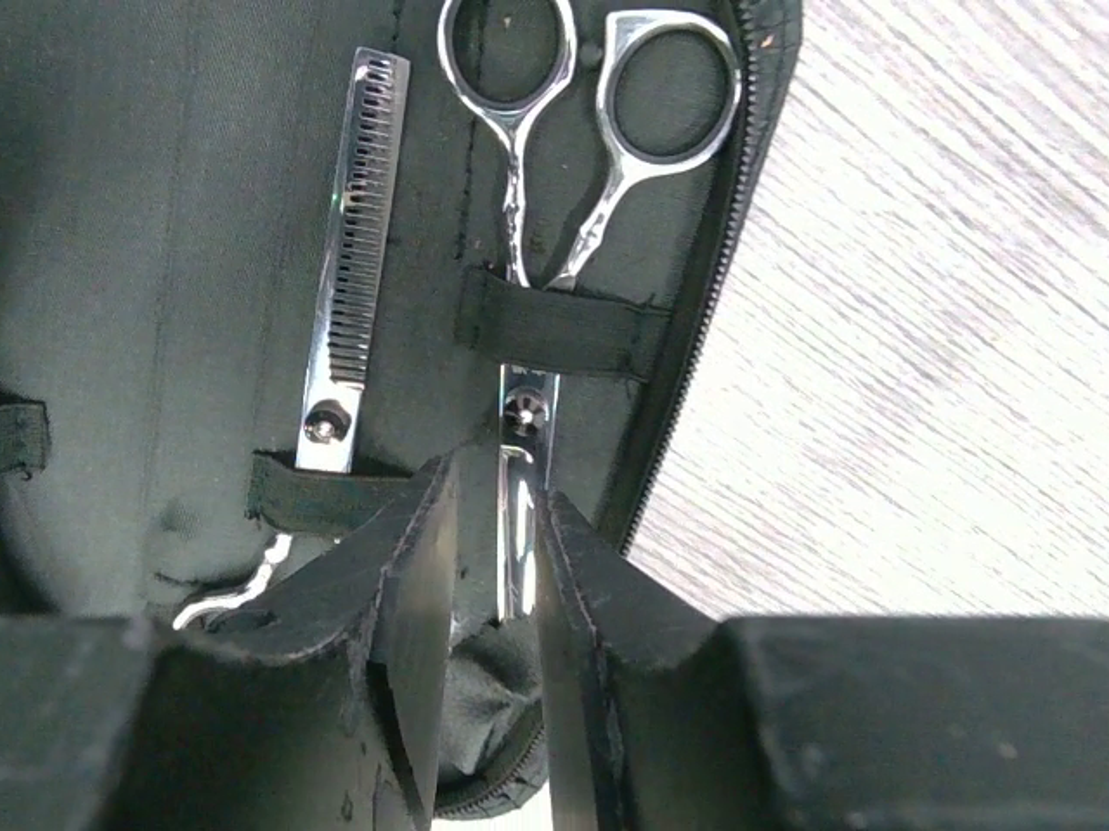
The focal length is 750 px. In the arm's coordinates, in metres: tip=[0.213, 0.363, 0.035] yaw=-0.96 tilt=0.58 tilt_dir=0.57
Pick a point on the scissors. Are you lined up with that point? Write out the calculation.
Scissors: pixel (527, 385)
Going straight down, the gripper lands at: (482, 477)
Gap right in the picture ≈ 0.010 m
Gap up in the picture ≈ 0.021 m
Picture right, in the arm's axes = (cos(yaw), sin(yaw)) = (cos(-0.96), sin(-0.96)) = (0.574, -0.819)
Picture up, in the arm's axes = (-sin(yaw), cos(yaw)) = (0.819, 0.574)
Move = gap right × picture right + gap up × picture up = 0.010 × (0.574, -0.819) + 0.021 × (0.819, 0.574) = (0.023, 0.004) m
Target = tip + move = (0.213, 0.363) + (0.023, 0.004) = (0.236, 0.367) m
Distance to move = √(0.023² + 0.004²) = 0.023 m
Lined up (within 0.02 m)? 0.023 ≥ 0.02, so no
